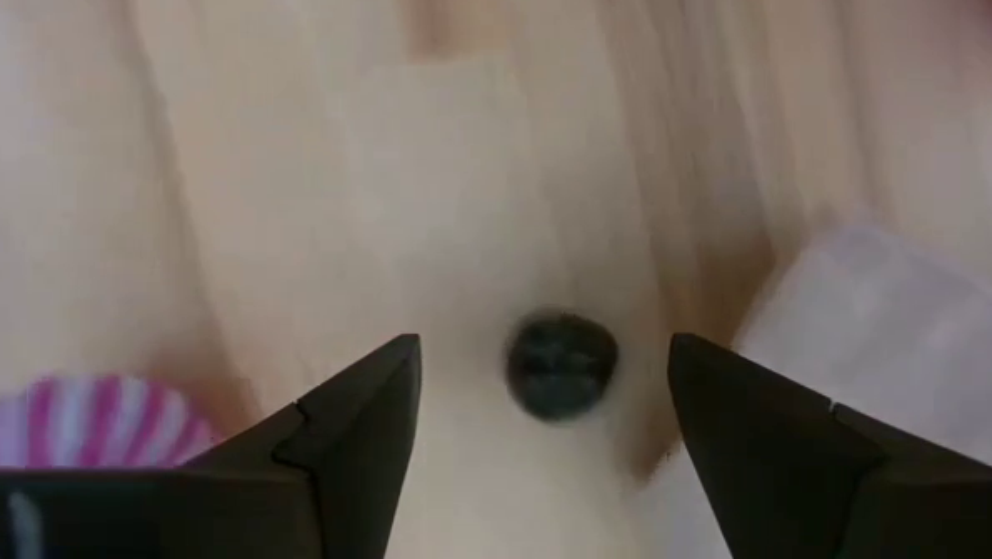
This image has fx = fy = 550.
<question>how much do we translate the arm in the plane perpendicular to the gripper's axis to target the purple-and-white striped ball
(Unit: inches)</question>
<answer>3.7 inches left; 0.7 inches down.</answer>
